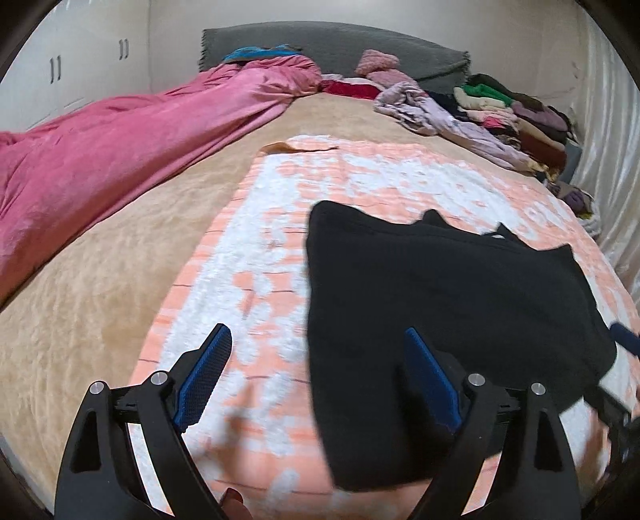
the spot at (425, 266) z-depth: 19.3 centimetres
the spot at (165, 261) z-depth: 22.0 centimetres
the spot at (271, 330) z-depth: 17.8 centimetres
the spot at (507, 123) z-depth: 106.6 centimetres
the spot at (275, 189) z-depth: 32.5 centimetres
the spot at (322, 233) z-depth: 21.0 centimetres
